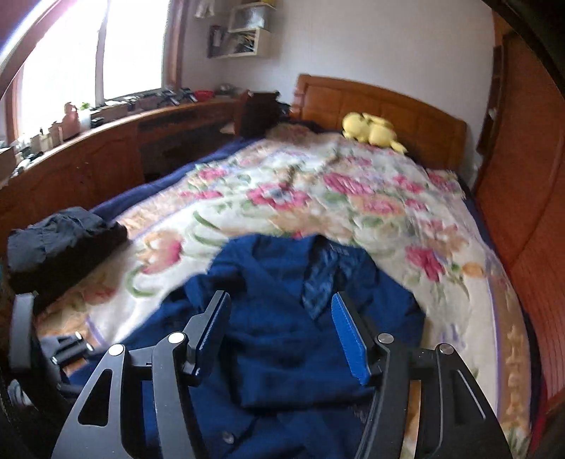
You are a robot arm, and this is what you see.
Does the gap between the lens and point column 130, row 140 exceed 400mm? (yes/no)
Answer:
Yes
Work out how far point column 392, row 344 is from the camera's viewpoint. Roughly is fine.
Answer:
Approximately 7cm.
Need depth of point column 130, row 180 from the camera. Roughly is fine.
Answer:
Somewhere near 104cm.
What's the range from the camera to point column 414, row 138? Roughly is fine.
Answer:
The camera is 135cm from point column 414, row 138.
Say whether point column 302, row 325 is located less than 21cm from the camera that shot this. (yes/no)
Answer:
No
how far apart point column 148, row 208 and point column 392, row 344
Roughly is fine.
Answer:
About 74cm, straight-line.
